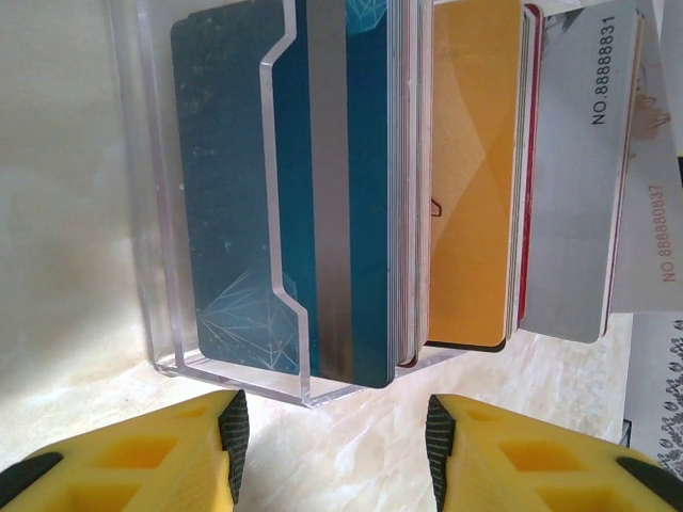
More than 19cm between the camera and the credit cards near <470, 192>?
no
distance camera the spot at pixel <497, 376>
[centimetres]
27cm, roughly.
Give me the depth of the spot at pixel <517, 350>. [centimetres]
Close to 29cm.
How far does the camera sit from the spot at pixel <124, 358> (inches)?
It's 4in away.
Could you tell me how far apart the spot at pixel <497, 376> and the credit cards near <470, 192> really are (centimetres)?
Looks like 20cm.
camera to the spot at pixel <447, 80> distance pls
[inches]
Looks like 4in.
